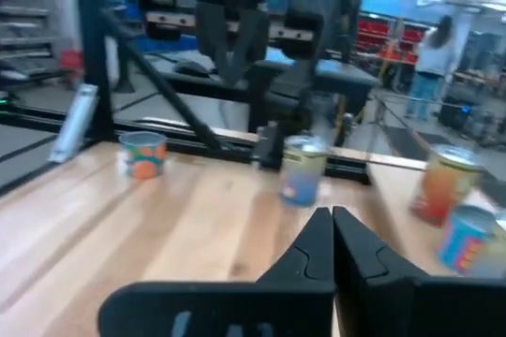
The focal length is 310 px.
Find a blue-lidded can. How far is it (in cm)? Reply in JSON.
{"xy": [306, 149], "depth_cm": 46.6}
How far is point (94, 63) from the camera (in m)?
0.540
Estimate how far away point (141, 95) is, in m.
3.647
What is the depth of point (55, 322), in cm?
26.4
